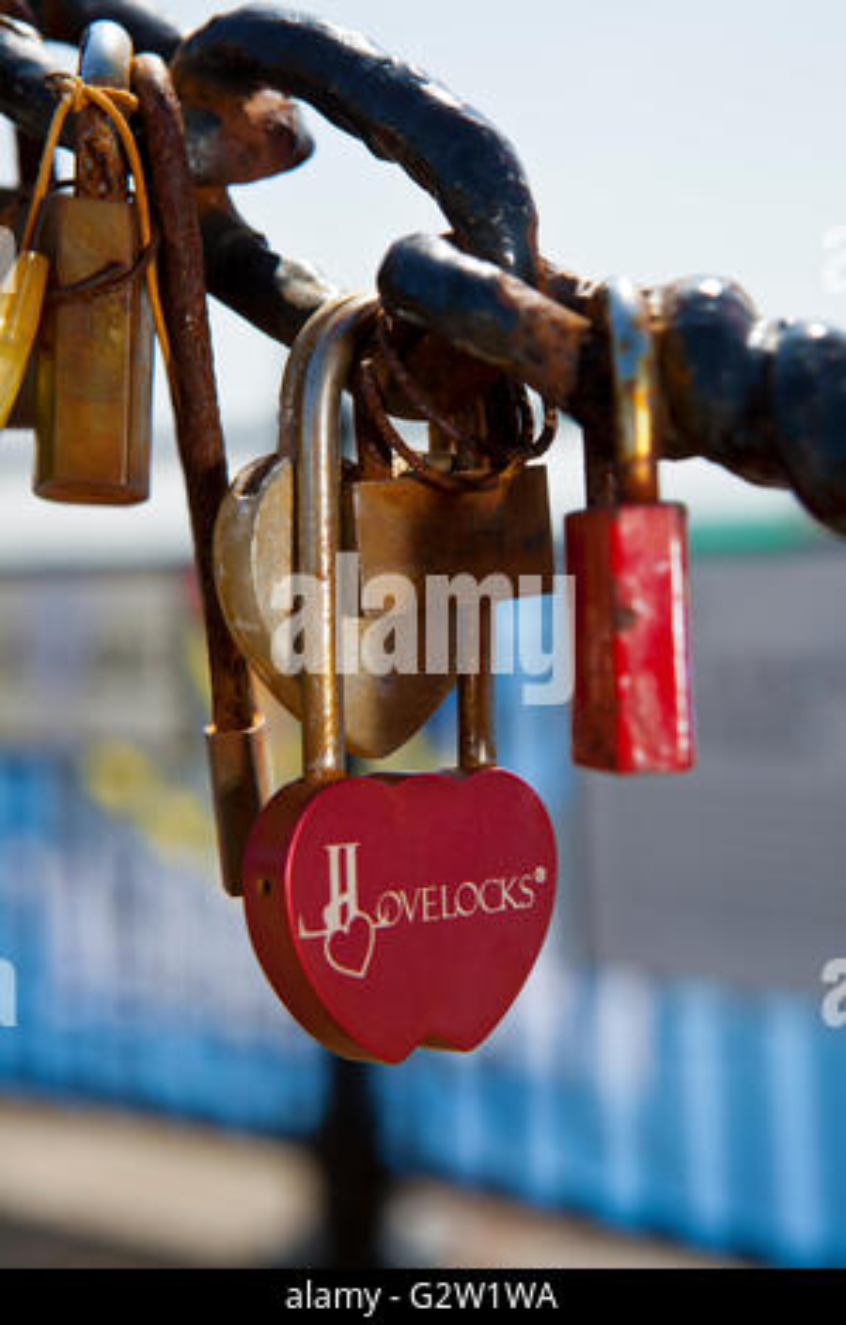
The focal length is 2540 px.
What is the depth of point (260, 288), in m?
0.36
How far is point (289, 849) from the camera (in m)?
0.33
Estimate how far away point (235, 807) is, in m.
0.36
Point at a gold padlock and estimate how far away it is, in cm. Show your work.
Location: (97, 317)
Edges: (91, 503), (102, 23)
Size in the image = sqrt((102 - 91)^2 + (503 - 23)^2) = 480 px
Physical size: about 6.4 cm
Distance = focal length * physical size / size in the image = 2540 * 6.4 / 480 = 33.9 cm
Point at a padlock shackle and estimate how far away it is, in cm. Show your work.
Location: (322, 511)
Edges: (317, 782), (322, 308)
Size in the image = sqrt((322 - 317)^2 + (782 - 308)^2) = 474 px
Physical size: about 6.1 cm
Distance = focal length * physical size / size in the image = 2540 * 6.1 / 474 = 32.7 cm
